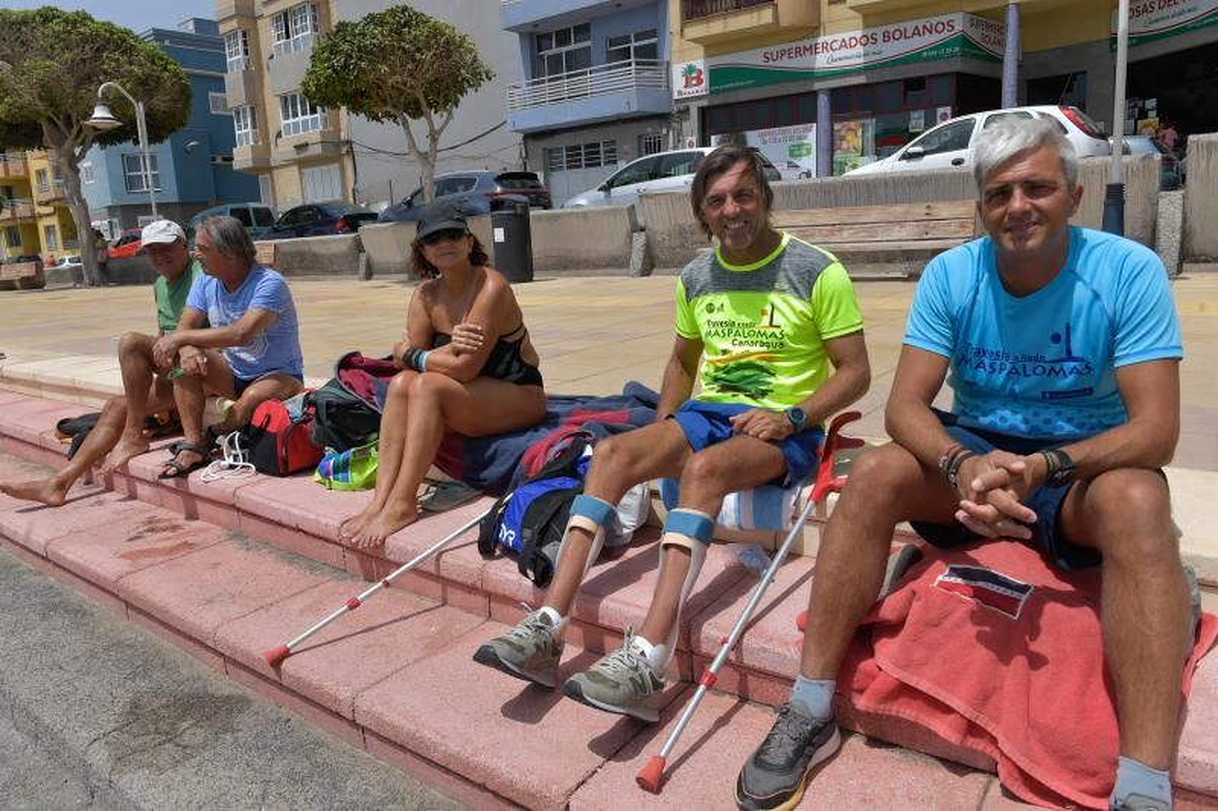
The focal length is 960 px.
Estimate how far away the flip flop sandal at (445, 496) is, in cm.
389.5
